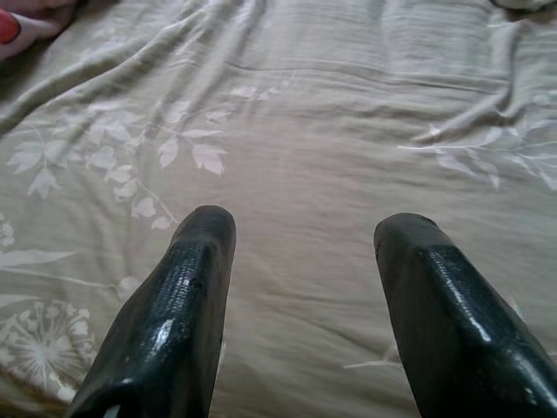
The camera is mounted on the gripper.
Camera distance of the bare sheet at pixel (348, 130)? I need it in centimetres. approx. 38.3 centimeters
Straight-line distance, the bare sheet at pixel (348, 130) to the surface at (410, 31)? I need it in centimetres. approx. 18.4 centimeters
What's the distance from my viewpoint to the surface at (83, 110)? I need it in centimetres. approx. 38.8 centimeters
